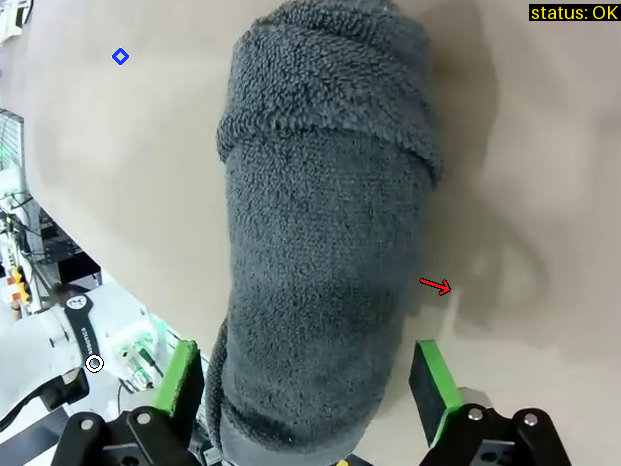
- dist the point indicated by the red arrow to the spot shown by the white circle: 593 mm.
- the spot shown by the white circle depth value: 533 mm.
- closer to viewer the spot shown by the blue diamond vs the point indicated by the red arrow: The point indicated by the red arrow.
